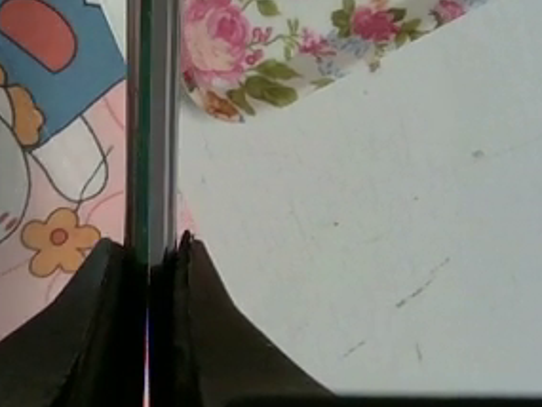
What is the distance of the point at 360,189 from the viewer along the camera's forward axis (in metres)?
0.311

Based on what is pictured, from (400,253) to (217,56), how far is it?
5.10 inches

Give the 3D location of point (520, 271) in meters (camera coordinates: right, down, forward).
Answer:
(0.120, 0.032, 0.378)

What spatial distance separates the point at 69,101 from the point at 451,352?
0.755ft

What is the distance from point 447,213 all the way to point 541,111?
63mm

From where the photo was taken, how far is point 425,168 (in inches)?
12.79

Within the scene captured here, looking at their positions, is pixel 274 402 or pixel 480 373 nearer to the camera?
pixel 274 402

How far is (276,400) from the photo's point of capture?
35 mm

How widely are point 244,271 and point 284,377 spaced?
0.212 m

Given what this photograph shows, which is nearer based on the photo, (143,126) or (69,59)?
(143,126)

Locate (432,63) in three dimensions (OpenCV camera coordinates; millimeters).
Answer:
(65, -57, 308)

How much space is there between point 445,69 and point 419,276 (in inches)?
3.69

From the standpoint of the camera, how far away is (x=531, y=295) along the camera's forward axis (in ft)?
1.276

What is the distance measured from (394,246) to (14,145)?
0.172 meters

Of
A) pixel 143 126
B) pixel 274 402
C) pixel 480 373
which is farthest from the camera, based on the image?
pixel 480 373

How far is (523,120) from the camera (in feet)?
1.129

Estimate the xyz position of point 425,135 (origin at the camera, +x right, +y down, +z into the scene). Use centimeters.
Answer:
(6.3, -2.8, 31.9)

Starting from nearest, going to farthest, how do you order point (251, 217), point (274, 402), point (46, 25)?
point (274, 402) < point (46, 25) < point (251, 217)

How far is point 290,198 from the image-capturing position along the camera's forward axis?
0.967ft

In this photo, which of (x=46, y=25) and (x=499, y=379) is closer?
(x=46, y=25)

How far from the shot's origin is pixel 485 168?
0.343 meters

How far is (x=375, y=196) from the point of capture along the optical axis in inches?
12.46

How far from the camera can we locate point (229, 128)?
0.270 meters
